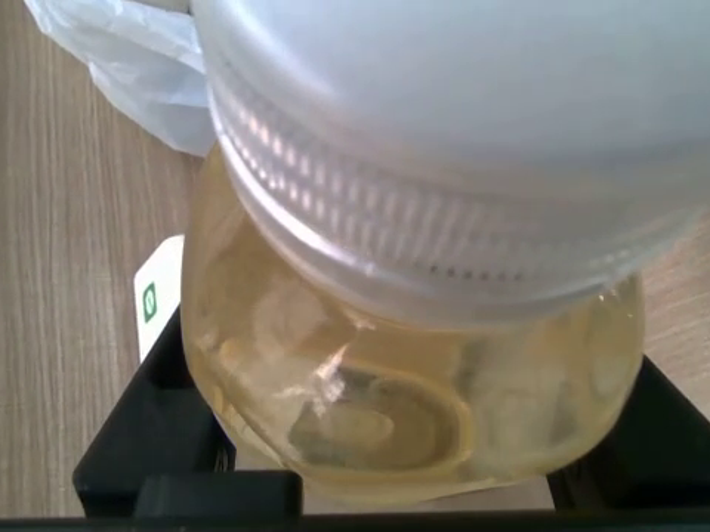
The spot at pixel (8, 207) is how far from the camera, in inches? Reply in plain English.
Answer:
Relative to the camera, the spot at pixel (8, 207) sits at a depth of 9 in.
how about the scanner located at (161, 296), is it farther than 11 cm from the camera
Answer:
yep
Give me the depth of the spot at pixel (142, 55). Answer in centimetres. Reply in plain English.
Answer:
In camera coordinates, the spot at pixel (142, 55) has a depth of 23 cm.
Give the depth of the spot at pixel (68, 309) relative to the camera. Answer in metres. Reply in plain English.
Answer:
Looking through the camera, the spot at pixel (68, 309) is about 0.23 m away.
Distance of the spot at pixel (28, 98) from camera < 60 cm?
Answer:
yep
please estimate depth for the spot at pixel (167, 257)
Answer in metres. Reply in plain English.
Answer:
The spot at pixel (167, 257) appears at a camera distance of 0.23 m.
